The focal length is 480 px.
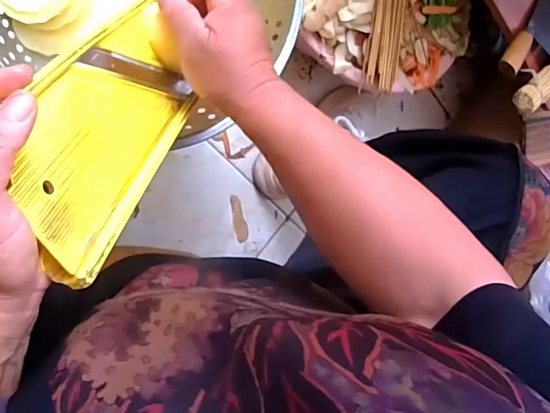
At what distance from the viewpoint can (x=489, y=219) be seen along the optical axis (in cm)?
38.9

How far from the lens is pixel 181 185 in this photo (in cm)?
74.9

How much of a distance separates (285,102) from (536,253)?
271mm

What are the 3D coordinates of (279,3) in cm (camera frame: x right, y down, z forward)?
(0.9, -21.2, 47.8)

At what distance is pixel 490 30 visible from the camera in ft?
2.642

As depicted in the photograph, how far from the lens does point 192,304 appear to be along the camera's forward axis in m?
0.230

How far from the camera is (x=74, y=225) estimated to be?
240 mm

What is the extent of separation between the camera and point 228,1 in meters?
0.339

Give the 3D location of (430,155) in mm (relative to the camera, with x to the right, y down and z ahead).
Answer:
(157, -49, 465)

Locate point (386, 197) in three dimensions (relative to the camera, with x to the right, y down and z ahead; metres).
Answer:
(0.072, -0.005, 0.305)

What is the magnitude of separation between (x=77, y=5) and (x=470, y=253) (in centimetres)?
38.8

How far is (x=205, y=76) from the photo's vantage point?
33.6 cm

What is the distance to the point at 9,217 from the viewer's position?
188mm

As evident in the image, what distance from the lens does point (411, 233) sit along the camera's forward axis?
291 mm
